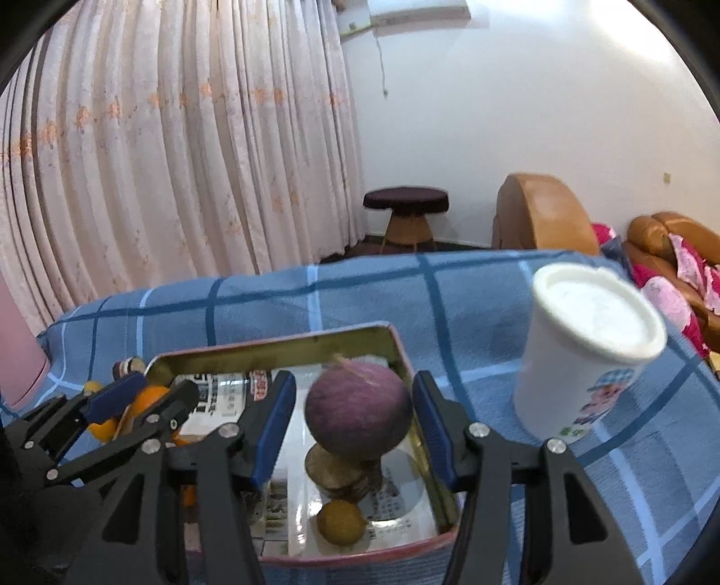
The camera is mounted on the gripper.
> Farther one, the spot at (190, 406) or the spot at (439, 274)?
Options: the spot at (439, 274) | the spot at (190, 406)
the spot at (439, 274)
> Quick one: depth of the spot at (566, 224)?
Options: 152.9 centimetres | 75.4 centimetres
75.4 centimetres
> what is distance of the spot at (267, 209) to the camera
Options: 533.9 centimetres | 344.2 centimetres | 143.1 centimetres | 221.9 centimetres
143.1 centimetres
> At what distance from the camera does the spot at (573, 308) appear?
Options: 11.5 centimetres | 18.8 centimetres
11.5 centimetres
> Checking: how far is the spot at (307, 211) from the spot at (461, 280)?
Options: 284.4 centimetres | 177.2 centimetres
177.2 centimetres
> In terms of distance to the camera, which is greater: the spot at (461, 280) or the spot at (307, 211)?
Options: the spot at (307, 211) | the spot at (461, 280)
the spot at (307, 211)
